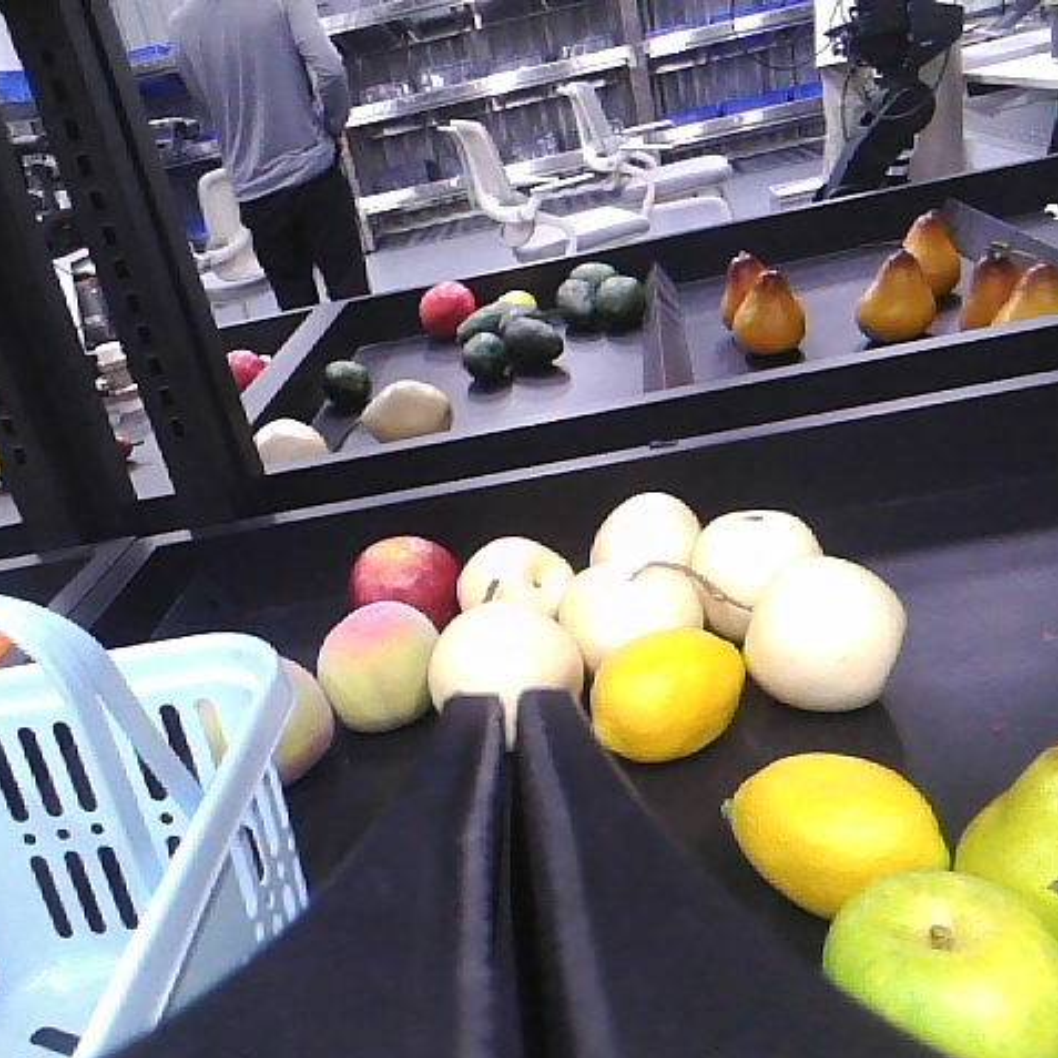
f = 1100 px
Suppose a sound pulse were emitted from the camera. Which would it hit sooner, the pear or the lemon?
the lemon
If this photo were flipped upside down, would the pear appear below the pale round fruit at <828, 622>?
yes
